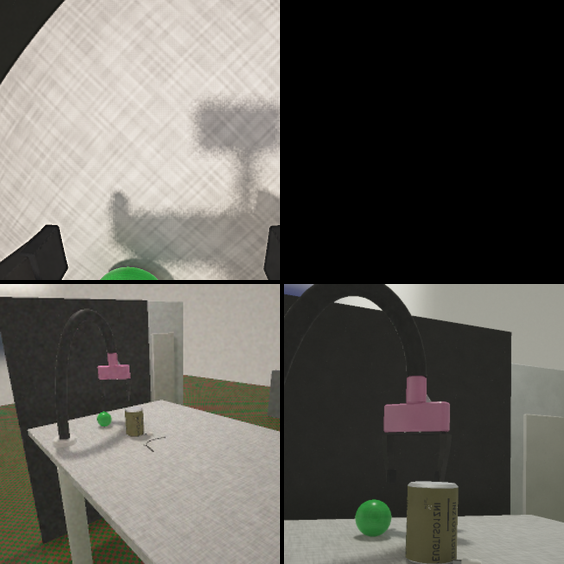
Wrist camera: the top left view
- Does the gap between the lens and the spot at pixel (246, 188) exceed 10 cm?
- Yes.
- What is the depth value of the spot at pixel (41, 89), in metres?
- 0.217 m.
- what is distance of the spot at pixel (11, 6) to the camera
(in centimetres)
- 31.6 cm.
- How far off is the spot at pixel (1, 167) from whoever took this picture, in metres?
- 0.235 m.
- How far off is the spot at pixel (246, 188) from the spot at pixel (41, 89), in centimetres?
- 18.6 cm.
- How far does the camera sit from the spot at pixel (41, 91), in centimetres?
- 21.8 cm.
